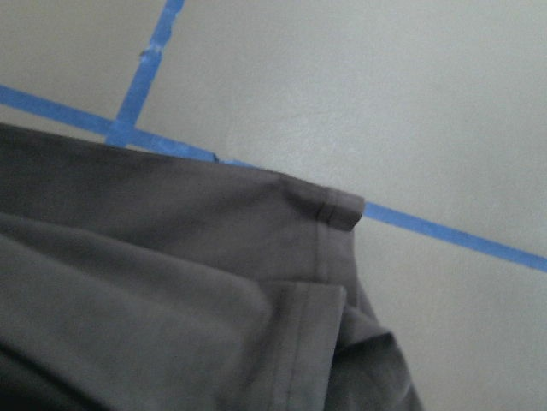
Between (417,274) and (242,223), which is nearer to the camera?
(242,223)

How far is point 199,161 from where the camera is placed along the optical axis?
0.659 feet

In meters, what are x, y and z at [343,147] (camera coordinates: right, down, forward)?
(0.042, -0.035, 0.243)

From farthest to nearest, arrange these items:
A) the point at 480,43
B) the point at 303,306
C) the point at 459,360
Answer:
the point at 480,43
the point at 459,360
the point at 303,306

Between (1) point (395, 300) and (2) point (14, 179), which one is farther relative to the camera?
(1) point (395, 300)

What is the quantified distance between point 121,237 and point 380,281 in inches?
5.17

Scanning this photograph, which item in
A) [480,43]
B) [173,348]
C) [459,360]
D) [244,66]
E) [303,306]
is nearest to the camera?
[173,348]

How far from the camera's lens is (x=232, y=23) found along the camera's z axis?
0.26 metres

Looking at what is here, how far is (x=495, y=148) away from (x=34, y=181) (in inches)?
11.58

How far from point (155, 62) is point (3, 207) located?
11.1 cm

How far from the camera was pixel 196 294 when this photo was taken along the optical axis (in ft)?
0.57

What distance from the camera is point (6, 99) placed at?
18.7 centimetres

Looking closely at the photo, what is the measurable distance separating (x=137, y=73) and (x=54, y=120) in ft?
0.17

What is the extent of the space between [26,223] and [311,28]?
22.0 cm

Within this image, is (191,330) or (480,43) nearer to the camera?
(191,330)

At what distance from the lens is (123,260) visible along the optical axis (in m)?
0.17

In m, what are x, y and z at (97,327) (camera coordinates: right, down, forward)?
(-0.069, 0.048, 0.155)

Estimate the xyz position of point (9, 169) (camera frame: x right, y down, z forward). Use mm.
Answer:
(-116, -15, 172)

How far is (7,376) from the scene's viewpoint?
14.1 cm

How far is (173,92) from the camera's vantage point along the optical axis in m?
0.22

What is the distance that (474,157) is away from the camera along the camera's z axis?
27.9 centimetres

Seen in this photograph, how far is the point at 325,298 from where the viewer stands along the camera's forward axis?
0.18m

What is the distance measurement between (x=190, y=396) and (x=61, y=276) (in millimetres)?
70
